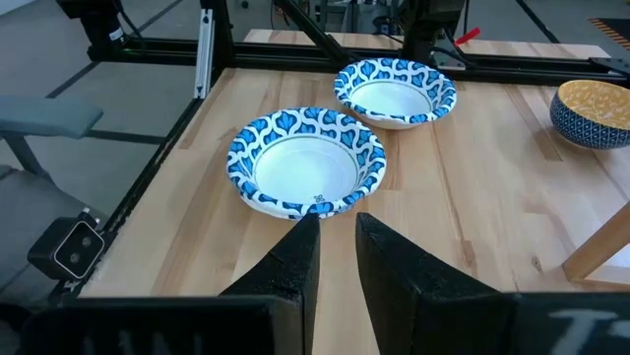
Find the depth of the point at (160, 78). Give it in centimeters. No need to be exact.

The camera is 230 cm from the point at (160, 78).

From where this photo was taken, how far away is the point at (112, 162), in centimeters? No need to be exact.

Roughly 166 cm from the viewpoint.

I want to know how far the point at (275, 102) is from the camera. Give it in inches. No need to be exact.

That's 21 in.

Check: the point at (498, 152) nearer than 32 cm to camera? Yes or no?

No

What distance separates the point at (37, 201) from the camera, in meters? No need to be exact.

Roughly 0.62 m.

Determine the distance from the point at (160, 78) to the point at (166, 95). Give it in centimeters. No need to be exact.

Looks like 27 cm.

